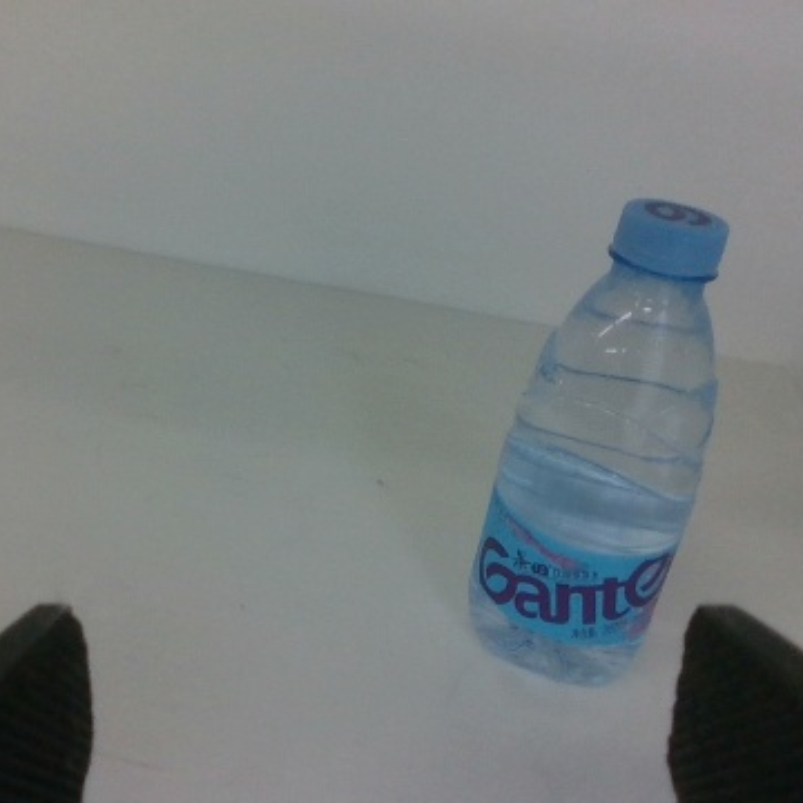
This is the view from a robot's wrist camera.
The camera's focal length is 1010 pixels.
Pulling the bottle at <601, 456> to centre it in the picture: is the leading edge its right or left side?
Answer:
left
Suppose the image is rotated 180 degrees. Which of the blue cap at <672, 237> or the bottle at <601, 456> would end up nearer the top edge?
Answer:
the bottle
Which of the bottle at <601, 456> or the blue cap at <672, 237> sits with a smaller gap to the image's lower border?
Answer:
the bottle
